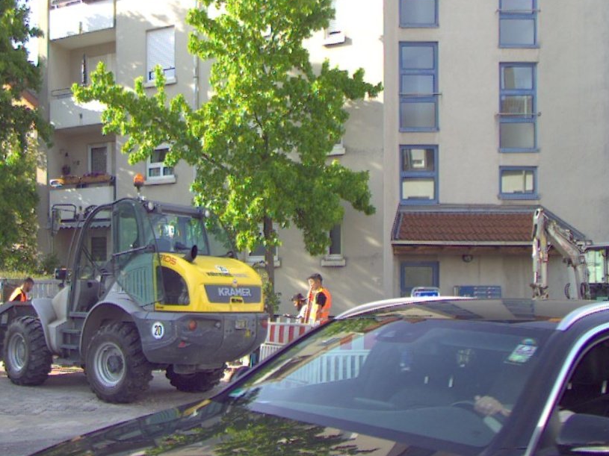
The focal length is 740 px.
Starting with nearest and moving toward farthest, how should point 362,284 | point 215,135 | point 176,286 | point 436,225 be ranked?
point 176,286, point 215,135, point 362,284, point 436,225

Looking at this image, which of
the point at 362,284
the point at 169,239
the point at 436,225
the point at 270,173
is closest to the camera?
the point at 169,239

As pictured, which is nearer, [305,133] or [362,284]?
[305,133]

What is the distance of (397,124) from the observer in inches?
839

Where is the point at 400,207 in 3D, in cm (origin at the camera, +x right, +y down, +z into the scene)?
(249, -51, 2105)

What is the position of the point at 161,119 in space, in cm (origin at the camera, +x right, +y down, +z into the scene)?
(-316, -229, 1600)

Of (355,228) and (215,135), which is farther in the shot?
(355,228)

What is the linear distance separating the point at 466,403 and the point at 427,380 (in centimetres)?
40

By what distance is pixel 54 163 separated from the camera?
23.0 m

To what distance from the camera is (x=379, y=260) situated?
19.1 m

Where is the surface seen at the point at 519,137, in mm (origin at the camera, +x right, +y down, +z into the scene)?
(5966, -2431, 22922)

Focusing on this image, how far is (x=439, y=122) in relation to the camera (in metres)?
21.6

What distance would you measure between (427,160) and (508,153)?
7.29 ft

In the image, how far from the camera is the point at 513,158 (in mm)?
22057

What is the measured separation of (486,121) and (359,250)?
5.60 m

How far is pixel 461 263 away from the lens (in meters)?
21.5

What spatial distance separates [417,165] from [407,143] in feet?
4.46

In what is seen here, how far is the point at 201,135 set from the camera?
562 inches

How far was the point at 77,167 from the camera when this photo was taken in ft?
76.9

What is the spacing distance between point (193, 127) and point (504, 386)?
35.1ft

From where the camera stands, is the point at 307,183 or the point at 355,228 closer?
the point at 307,183

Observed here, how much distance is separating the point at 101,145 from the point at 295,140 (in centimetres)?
1009

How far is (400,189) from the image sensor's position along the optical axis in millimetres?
23845
